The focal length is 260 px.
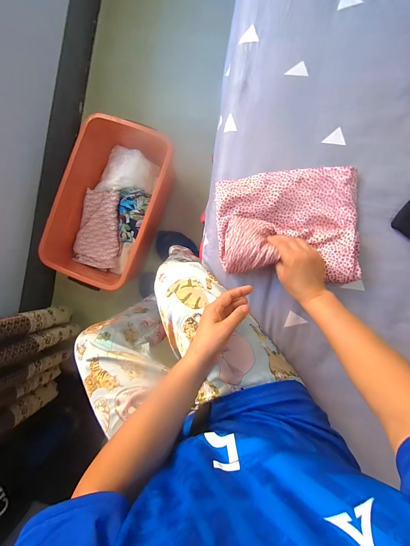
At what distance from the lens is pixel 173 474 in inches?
12.88

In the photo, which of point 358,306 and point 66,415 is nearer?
point 358,306

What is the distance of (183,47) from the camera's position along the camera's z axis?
119.9 centimetres

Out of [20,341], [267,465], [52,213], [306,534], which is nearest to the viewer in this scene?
[306,534]

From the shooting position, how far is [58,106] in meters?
0.94

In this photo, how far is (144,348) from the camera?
2.122ft

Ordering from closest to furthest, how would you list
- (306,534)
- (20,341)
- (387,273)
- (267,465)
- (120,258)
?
(306,534) < (267,465) < (387,273) < (20,341) < (120,258)

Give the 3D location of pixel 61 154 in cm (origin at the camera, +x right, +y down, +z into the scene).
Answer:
(-54.8, -45.4, 100.0)

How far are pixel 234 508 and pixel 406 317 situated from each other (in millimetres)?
470

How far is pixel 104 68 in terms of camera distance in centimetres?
109.9

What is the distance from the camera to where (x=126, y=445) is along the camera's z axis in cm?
34.3

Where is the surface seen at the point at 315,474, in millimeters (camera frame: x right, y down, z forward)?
(109, 198, 257)

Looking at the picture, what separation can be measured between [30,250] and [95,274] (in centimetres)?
24.8

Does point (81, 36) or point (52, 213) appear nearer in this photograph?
point (52, 213)

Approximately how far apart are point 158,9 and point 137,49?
0.621ft

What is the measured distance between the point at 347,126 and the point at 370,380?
1.535 ft

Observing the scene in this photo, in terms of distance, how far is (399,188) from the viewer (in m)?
0.51

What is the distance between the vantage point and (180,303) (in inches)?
19.20

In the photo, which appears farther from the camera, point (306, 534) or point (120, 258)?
point (120, 258)

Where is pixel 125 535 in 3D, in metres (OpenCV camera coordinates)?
(-0.073, 0.240, 0.238)

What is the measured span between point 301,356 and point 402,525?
34.7 cm

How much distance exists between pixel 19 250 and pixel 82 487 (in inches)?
31.87

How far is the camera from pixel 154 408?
14.16 inches
